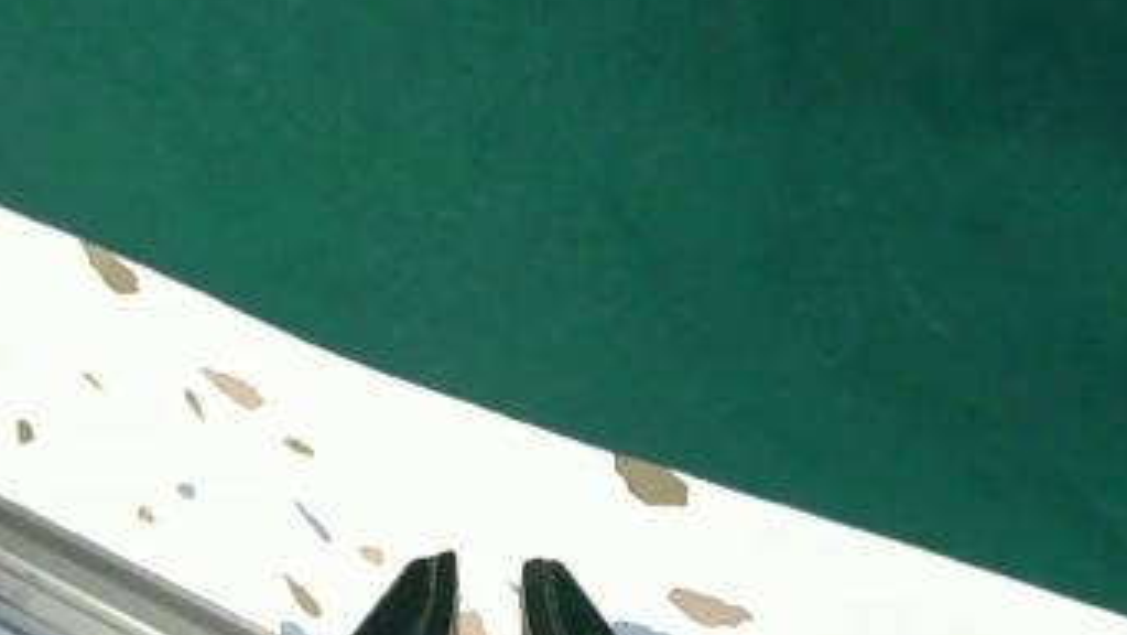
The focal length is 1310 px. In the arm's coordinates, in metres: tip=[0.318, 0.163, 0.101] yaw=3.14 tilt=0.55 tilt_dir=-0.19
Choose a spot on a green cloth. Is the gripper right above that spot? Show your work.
Green cloth: pixel (903, 67)
Going straight down, the gripper lands at: (787, 188)
Error right in the image ≈ 0.014 m
Error up in the image ≈ 0.025 m
Image right, in the arm's axes = (cos(yaw), sin(yaw)) = (cos(3.14), sin(3.14)) = (-1.000, 0.002)
Image up, in the arm's axes = (-sin(yaw), cos(yaw)) = (-0.002, -1.000)
Move = error right × image right + error up × image up = 0.014 × (-1.000, 0.002) + 0.025 × (-0.002, -1.000) = (-0.014, -0.025) m
New position = tip + move = (0.318, 0.163) + (-0.014, -0.025) = (0.304, 0.138) m
Distance to move = √((-0.014)² + (-0.025)²) = 0.029 m
Lined up (within 0.02 m)? 0.029 ≥ 0.02, so no
